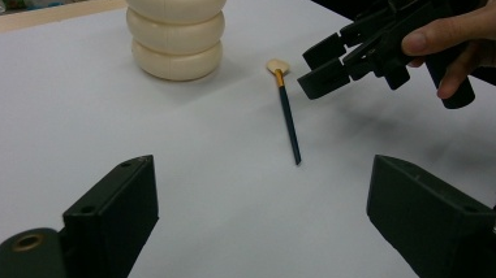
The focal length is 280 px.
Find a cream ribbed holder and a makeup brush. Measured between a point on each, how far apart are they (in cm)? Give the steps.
Cream ribbed holder: at (176, 22), depth: about 26.3 cm
Makeup brush: at (277, 66), depth: about 35.2 cm
Offset in the image plane: about 10.7 cm
Depth offset = 35.2 - 26.3 = 8.9 cm
Distance = sqrt(offset in the image plane^2 + depth offset^2) = sqrt(10.7^2 + 8.9^2) = 13.9 cm
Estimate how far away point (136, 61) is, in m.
0.335
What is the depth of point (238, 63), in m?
0.360
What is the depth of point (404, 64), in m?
0.219
